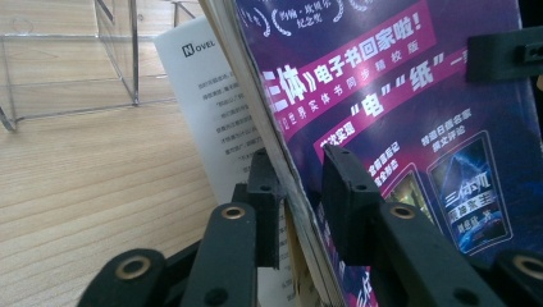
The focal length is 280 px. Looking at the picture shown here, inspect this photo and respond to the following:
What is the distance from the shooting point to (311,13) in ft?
0.404

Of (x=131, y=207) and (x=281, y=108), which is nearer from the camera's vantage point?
(x=281, y=108)

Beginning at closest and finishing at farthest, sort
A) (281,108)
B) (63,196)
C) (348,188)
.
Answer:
(348,188) → (281,108) → (63,196)

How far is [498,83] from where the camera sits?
0.501 feet

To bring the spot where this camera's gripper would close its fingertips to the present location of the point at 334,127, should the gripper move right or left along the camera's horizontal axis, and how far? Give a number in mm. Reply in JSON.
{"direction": "right", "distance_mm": 21}

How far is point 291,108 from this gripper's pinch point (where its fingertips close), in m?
0.029

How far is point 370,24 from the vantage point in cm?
13.5

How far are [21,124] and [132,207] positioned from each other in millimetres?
102

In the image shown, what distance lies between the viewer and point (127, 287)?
0.052m

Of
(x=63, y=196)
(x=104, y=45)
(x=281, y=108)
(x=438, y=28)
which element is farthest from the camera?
(x=104, y=45)

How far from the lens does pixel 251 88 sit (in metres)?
0.099

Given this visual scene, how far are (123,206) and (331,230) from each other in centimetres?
13.5

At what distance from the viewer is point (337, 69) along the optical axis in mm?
132

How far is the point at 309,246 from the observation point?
0.305 feet

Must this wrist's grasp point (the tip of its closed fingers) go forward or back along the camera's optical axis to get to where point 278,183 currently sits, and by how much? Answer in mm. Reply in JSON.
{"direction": "back", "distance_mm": 27}

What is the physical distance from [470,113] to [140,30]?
336mm

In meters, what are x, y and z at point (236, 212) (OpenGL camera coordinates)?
(-0.009, -0.015, -0.073)

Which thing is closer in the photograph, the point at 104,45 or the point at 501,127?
the point at 501,127

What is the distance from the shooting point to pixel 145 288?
5.2 cm

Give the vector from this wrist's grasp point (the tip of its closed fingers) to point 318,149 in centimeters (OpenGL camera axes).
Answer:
(1.2, 1.0, -1.4)

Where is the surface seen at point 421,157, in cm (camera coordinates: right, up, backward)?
(8.5, -0.2, -15.7)

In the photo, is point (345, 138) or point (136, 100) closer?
point (345, 138)

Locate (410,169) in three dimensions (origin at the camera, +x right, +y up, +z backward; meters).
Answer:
(0.078, -0.009, -0.156)

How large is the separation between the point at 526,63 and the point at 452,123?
0.042 meters

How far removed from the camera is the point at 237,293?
0.155ft

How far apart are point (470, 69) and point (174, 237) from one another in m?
0.190

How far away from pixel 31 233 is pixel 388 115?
19.8cm
